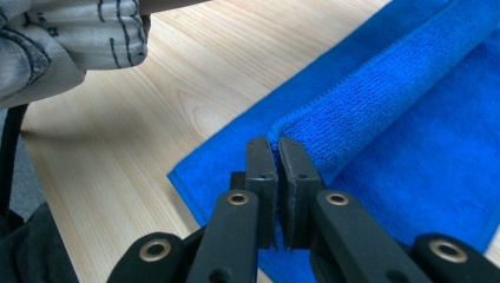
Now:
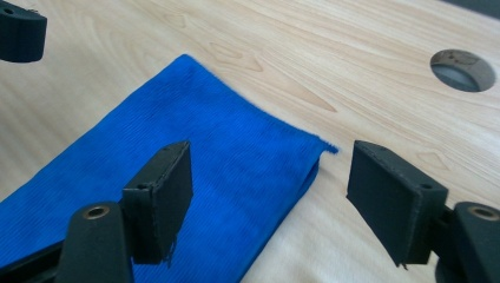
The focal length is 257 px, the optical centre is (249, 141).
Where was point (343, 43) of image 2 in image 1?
out of view
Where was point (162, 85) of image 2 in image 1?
[400, 11]
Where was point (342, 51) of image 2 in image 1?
out of view
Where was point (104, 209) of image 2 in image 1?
on the gripper
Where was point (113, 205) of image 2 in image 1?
on the gripper
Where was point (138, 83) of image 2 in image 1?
[372, 12]
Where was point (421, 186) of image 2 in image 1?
on the gripper
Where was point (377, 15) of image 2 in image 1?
out of view
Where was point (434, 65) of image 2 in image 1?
out of view
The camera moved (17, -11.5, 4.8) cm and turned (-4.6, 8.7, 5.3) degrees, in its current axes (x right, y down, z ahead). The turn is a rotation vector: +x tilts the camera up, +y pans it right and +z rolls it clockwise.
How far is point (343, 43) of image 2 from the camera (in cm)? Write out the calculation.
In image 1: out of view, so can't triangulate
Estimated depth ≈ 23.7 cm
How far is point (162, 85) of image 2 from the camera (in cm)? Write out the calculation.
In image 1: (400, 11)
Lens distortion: small
Without the rotation = (400, 11) rotated by (4.6, -8.7, -5.3) degrees = (344, -17)
Parallax in x = 344 - 162 = 182 px
Pixels from centre = 344 - 249 = 95 px
Depth = (focal length · move right - pixels from centre · move ahead) / parallax = (257 · 17 - 95 · 4.8) / 182 = (4369 - 456) / 182 = 3913 / 182 = 21.5 cm
